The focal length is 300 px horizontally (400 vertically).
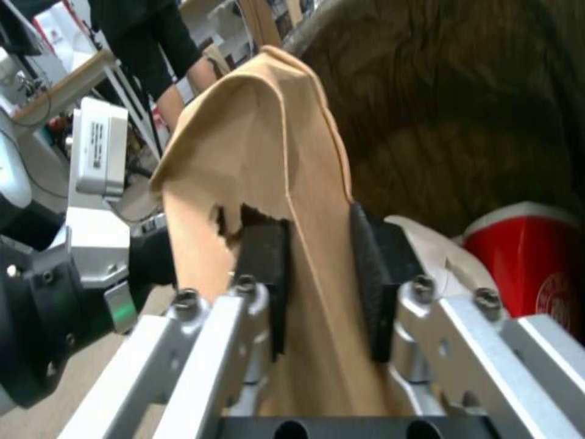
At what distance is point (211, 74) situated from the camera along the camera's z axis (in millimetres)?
1493

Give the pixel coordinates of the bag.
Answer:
(268, 201)

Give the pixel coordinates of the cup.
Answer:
(537, 263)
